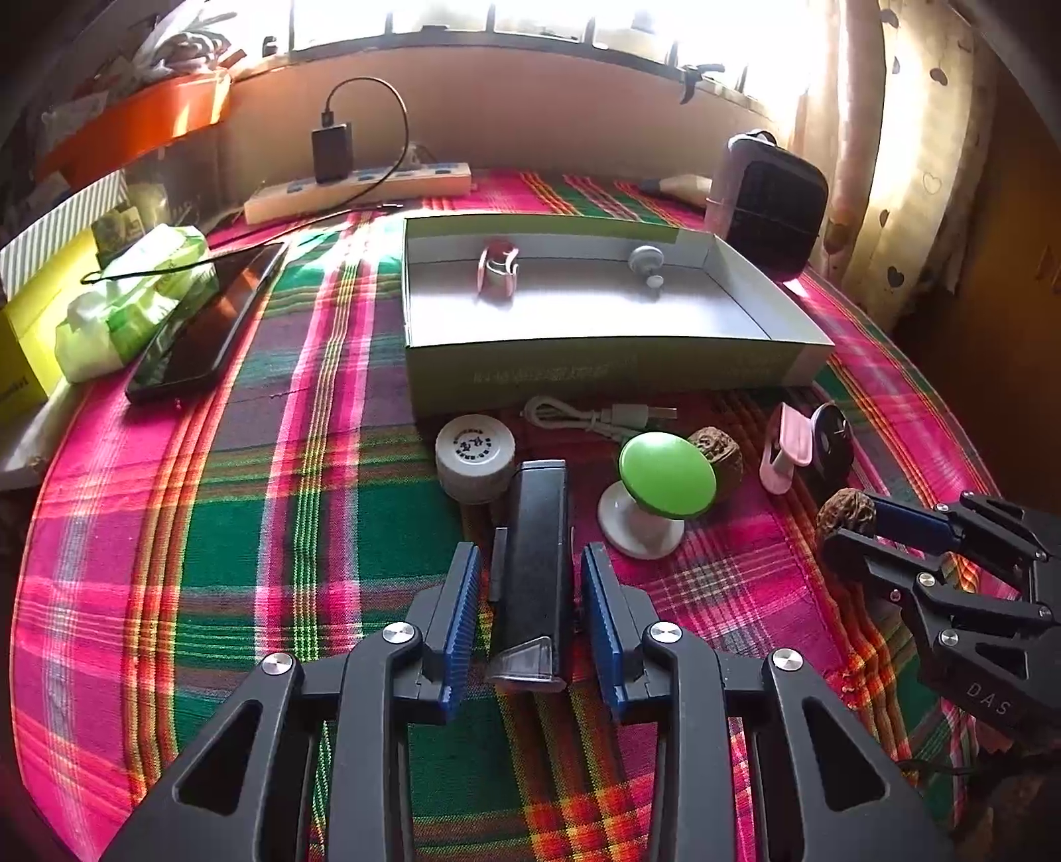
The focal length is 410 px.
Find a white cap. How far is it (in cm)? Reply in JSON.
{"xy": [473, 447], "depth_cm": 13.5}
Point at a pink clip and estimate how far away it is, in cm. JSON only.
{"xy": [790, 432], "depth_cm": 15.6}
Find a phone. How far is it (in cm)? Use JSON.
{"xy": [193, 342], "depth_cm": 18.4}
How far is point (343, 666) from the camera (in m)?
0.071
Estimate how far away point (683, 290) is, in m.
0.270
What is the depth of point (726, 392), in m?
0.201
